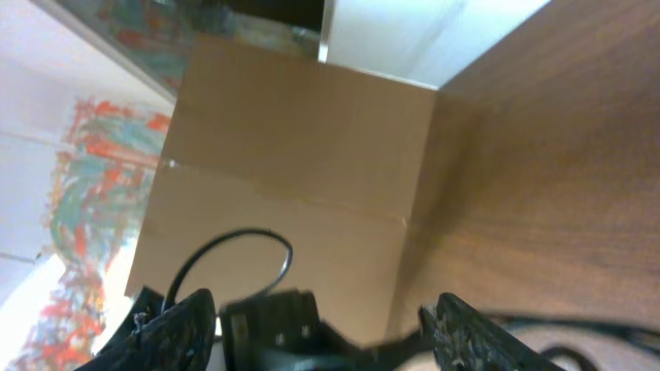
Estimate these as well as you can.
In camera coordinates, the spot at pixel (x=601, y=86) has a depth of forty-two centimetres.
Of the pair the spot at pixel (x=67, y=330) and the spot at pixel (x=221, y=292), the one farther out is the spot at pixel (x=67, y=330).
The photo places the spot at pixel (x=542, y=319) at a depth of forty-three centimetres.
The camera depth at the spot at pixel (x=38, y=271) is two hundred twenty-nine centimetres.
